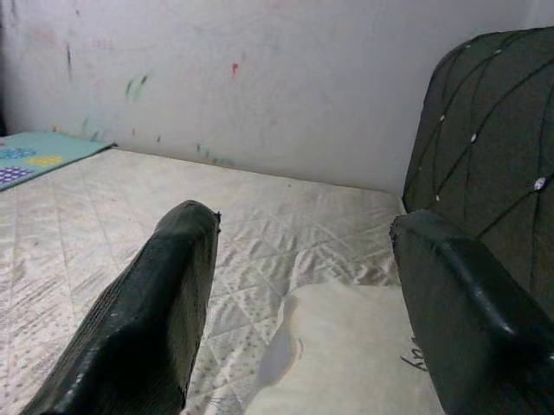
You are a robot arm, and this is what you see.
Q: Estimate the distance between the camera and the surface at 338,204. Use cm.
A: About 117.8 centimeters.
Q: the surface at 497,105 vs the surface at 29,169, which is further away
A: The surface at 29,169.
Q: What is the Euclidean distance between the surface at 395,325 and the surface at 27,172 (cm)?
A: About 127.7 centimeters.
Q: what depth is the surface at 441,112 at
Use cm.
A: About 94.0 centimeters.
Q: Depth comparison between the surface at 206,159 and the surface at 27,172: which is farther?
A: The surface at 206,159.
Q: How far off is the surface at 395,325 from whoever took this picture (cm)?
A: About 46.9 centimeters.
Q: need distance the surface at 497,105 to the surface at 29,169
Use cm.
A: About 139.7 centimeters.
